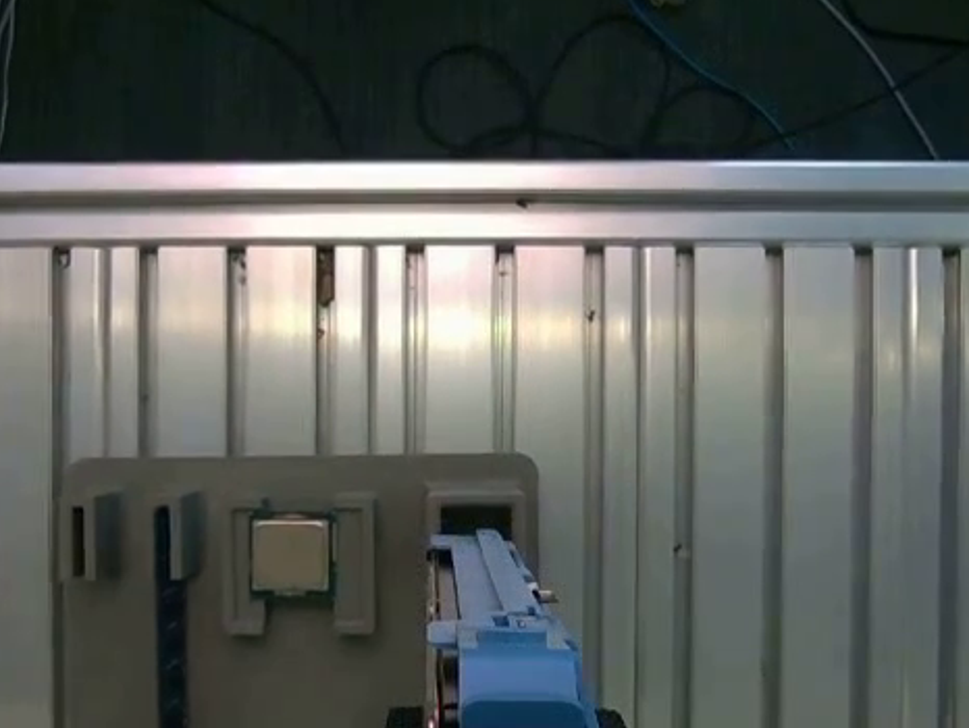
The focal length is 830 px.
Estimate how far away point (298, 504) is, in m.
0.357
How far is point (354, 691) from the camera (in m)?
0.360
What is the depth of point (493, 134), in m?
1.201
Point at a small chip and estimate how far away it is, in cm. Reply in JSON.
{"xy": [292, 554], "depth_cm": 34.8}
